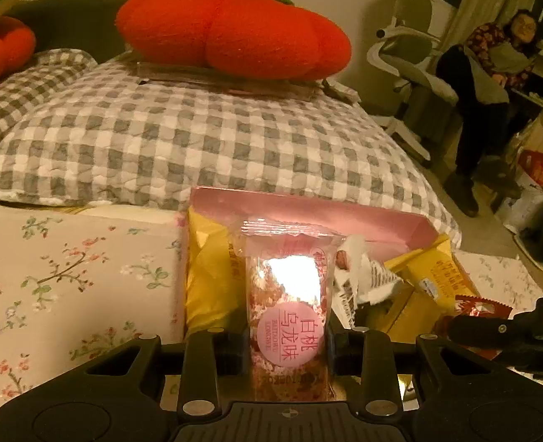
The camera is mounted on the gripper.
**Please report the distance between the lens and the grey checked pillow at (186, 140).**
282 mm

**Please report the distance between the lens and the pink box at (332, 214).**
307 mm

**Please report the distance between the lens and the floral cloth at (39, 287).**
185 mm

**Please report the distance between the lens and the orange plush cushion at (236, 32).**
309 mm

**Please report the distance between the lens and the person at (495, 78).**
1197 mm

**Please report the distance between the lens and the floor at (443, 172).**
1555 mm

